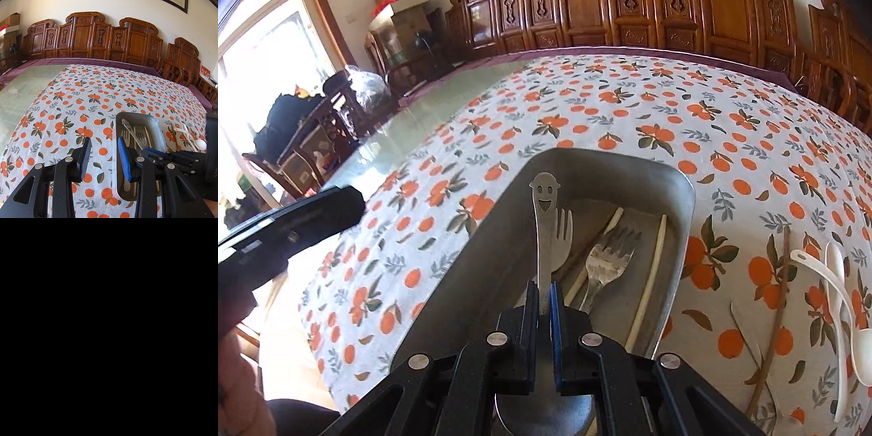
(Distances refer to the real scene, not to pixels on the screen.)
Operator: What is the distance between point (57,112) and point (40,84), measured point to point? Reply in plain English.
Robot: 9.9 inches
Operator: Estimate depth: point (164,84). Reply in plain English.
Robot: About 24.0 inches from the camera.
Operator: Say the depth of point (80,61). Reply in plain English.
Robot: 40.8 inches from the camera.
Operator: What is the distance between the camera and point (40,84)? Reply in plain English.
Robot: 16.6 inches, roughly.
